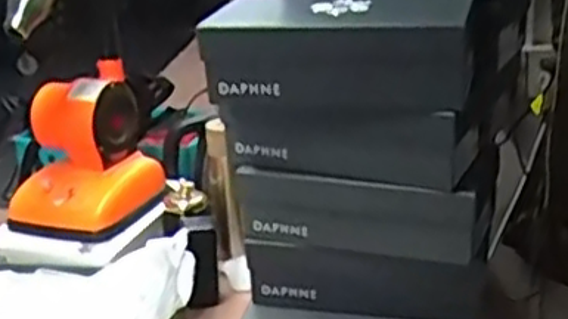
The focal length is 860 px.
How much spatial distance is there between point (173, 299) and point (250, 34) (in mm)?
328

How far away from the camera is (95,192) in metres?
1.289

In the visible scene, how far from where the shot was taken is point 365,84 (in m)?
0.915

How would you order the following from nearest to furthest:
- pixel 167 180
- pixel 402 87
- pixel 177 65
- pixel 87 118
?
pixel 402 87, pixel 87 118, pixel 167 180, pixel 177 65

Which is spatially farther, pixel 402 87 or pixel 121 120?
pixel 121 120

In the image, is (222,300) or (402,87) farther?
(222,300)

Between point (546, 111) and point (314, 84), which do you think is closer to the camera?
point (314, 84)

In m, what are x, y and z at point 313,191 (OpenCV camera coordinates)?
(0.035, 0.037, 1.018)

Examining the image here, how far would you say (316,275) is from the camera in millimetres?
1067

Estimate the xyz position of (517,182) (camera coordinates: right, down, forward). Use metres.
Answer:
(0.378, 0.037, 1.388)

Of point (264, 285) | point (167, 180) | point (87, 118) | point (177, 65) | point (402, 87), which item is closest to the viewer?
point (402, 87)

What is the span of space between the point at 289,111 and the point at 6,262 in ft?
1.697

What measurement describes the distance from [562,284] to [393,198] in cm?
62.7

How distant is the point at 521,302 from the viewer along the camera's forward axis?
1438 millimetres

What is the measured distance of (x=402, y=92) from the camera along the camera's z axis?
0.907 metres

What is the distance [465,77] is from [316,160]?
0.665ft

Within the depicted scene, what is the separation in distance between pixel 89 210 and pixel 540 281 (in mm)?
758

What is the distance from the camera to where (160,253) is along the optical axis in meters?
1.051

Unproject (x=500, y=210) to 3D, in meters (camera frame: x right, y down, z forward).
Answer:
(0.362, 0.085, 1.428)

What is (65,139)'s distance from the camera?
1287 millimetres

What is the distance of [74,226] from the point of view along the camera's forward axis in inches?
48.36

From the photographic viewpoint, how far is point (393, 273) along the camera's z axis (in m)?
1.036

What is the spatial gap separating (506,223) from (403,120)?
0.611m
